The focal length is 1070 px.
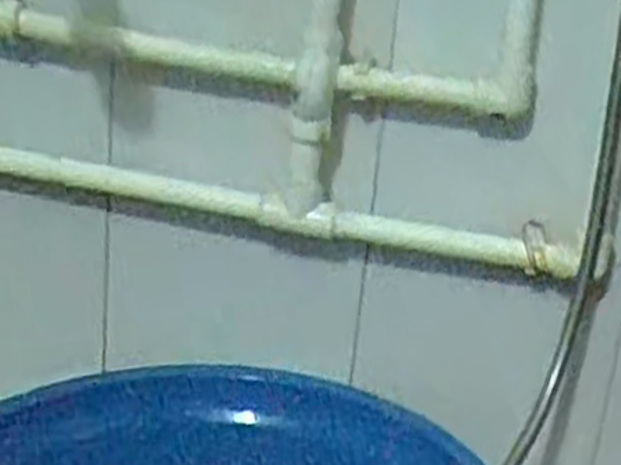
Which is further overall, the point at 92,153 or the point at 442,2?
the point at 92,153

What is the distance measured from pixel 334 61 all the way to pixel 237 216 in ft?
0.583

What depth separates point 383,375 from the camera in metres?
1.136

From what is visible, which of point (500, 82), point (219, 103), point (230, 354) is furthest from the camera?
point (230, 354)

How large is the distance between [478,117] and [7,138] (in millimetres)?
567

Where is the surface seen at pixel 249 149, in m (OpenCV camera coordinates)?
(-0.062, -0.086, 1.121)

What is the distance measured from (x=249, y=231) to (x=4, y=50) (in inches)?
12.11

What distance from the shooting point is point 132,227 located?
107.4cm

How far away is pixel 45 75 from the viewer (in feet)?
3.645

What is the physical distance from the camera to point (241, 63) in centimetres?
99.0

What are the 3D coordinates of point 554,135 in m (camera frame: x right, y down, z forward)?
(0.231, -0.092, 1.001)

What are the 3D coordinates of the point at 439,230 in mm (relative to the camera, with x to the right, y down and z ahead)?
(124, -2, 1025)

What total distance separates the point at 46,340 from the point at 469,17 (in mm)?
599

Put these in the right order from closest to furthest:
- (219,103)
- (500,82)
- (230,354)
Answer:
(500,82), (219,103), (230,354)

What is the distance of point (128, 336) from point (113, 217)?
0.211 m

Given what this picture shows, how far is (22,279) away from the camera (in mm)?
1186

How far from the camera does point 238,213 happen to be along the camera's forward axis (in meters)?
1.005

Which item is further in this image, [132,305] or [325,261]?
[132,305]

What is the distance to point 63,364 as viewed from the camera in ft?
4.234

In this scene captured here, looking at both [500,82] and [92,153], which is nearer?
[500,82]

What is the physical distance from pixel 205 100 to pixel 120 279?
22.5cm

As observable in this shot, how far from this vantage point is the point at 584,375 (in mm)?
1027

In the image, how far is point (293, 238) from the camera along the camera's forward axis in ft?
3.389
